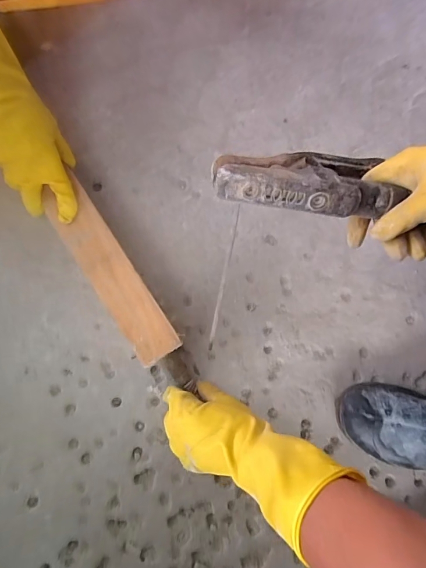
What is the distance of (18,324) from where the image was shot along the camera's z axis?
494 millimetres

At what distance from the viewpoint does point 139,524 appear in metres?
0.476

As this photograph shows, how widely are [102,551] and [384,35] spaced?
89.5 centimetres

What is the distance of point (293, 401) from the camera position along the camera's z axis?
51.8 cm

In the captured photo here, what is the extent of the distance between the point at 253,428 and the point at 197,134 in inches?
16.65

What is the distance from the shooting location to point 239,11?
23.05 inches

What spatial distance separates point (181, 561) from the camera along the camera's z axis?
1.578 feet

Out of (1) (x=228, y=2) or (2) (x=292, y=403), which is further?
(1) (x=228, y=2)

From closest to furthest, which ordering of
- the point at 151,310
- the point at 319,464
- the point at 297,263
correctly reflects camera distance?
the point at 319,464, the point at 151,310, the point at 297,263

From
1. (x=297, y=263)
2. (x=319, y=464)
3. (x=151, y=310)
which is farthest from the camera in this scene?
(x=297, y=263)

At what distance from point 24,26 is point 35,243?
332 millimetres

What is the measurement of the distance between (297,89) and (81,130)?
0.347 meters

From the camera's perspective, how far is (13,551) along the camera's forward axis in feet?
1.489

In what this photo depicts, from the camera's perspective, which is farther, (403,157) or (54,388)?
(54,388)

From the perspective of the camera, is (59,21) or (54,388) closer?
(54,388)

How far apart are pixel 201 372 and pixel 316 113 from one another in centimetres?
44.7

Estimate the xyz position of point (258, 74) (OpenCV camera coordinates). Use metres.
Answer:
(0.073, -0.336, 0.577)

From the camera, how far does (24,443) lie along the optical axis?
0.472m

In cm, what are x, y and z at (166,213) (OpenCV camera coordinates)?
(-7.0, -10.6, 54.3)

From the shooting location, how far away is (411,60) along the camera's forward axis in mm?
609

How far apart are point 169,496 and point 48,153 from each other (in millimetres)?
471

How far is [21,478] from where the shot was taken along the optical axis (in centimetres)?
46.7

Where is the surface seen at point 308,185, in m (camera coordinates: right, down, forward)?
(0.086, -0.089, 0.323)
